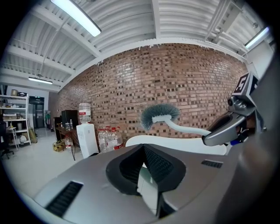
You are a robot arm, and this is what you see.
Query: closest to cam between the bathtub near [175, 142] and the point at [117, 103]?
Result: the bathtub near [175, 142]
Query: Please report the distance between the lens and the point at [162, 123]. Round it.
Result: 108 cm
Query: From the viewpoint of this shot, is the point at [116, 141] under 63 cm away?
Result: no
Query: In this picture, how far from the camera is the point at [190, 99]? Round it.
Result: 97 cm
